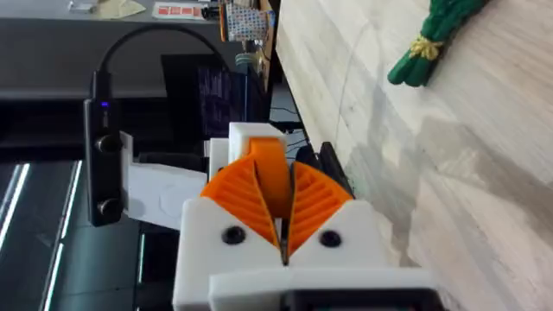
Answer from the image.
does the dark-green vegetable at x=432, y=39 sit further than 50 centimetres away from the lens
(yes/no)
no
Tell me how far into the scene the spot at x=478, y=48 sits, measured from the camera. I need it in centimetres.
approximately 22.2 centimetres
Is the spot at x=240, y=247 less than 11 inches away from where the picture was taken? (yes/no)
yes
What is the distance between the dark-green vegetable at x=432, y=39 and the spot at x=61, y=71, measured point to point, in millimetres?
approximately 3539 millimetres
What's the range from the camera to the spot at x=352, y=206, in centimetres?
approximately 13.7 centimetres
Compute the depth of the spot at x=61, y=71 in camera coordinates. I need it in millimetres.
approximately 2959 millimetres
